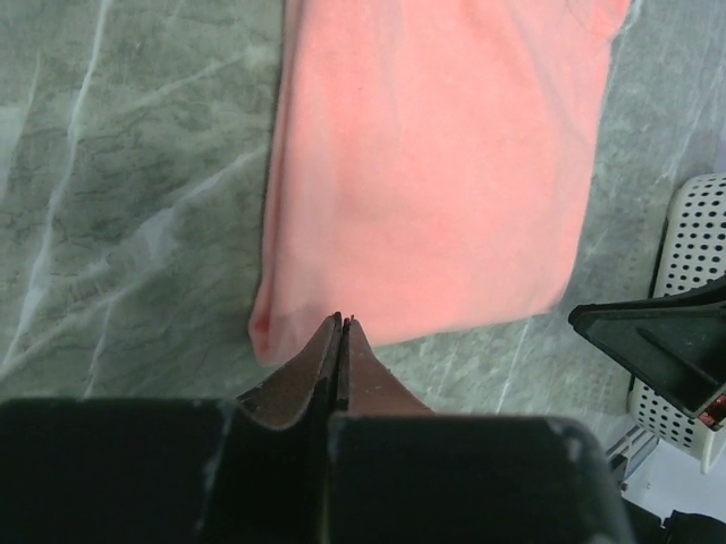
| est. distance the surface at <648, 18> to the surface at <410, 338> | 33.9 cm |
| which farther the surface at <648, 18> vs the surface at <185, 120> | the surface at <648, 18> |
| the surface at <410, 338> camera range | 20.7 cm |
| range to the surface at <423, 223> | 19.8 cm |
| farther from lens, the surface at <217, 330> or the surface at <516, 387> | the surface at <516, 387> |
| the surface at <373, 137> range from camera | 17.0 cm |
